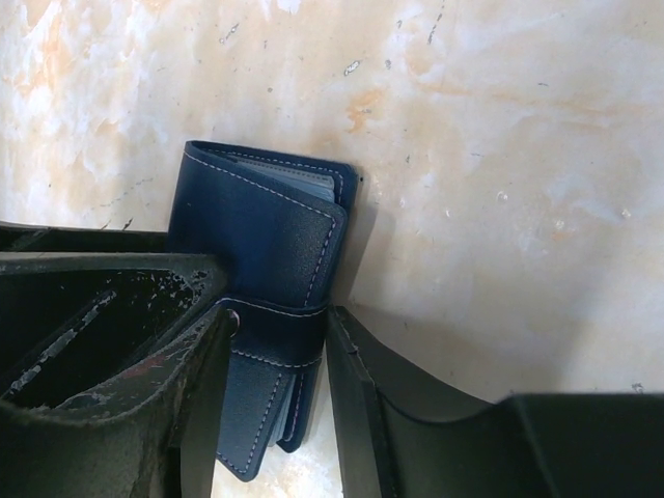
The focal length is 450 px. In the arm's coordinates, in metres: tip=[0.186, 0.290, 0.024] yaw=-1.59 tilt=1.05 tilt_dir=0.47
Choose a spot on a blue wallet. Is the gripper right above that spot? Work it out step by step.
Blue wallet: pixel (263, 204)
Spot straight below the gripper: (279, 313)
Gap right in the picture: about -0.005 m
Gap up in the picture: about 0.036 m
Picture right, in the arm's axes = (cos(yaw), sin(yaw)) = (cos(-1.59), sin(-1.59)) = (-0.019, -1.000)
Picture up, in the arm's axes = (-sin(yaw), cos(yaw)) = (1.000, -0.019)
Move = gap right * picture right + gap up * picture up = -0.005 * (-0.019, -1.000) + 0.036 * (1.000, -0.019) = (0.036, 0.004) m
Goal = tip + move = (0.186, 0.290) + (0.036, 0.004) = (0.222, 0.294) m
Distance to move = sqrt(0.036^2 + 0.004^2) = 0.036 m
Lined up (within 0.02 m)? 0.036 >= 0.02, so no
